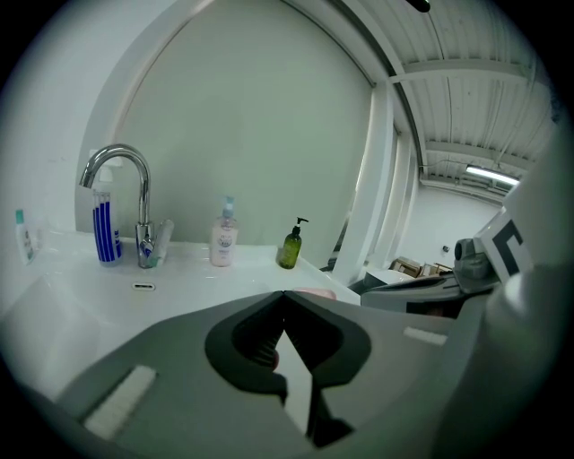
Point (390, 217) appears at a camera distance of 169.7 cm.
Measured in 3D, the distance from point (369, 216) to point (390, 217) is 105.6 cm.
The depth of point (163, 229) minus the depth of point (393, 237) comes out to -145.8 cm.
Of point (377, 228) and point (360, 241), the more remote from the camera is point (377, 228).
